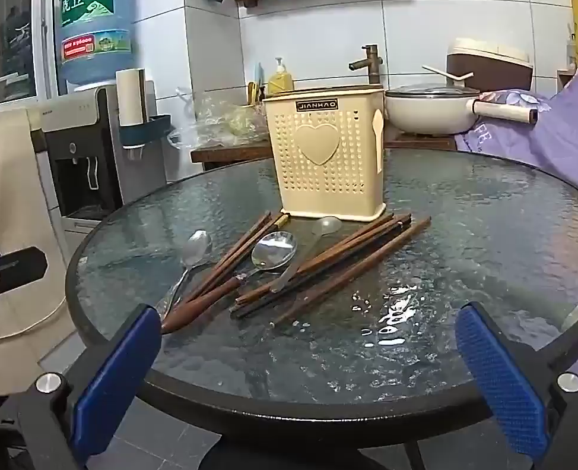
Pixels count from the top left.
> Does the surface at (157, 404) lie farther from the camera than the surface at (201, 112)? Answer in JSON.
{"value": false}
> camera to the surface at (378, 34) distance pls
Answer in inches. Answer in JSON.
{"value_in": 47.4}
> Roughly how far is the surface at (378, 34) from the surface at (159, 174) in the actual scene? Answer in inches. Answer in JSON.
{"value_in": 38.2}
> Has the surface at (159, 174) got more than 40 inches of space between it and the camera? Answer in JSON.
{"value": true}
> So how far away from us is the surface at (48, 124) in this picture? Answer in inches. Answer in JSON.
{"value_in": 38.8}
> am i right that the surface at (29, 256) is further from camera than the surface at (333, 76)
Answer in JSON.
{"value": false}
> What's the length of the vector from the surface at (201, 112) to the surface at (48, 124)? Answer in inches. Answer in JSON.
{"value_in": 21.2}
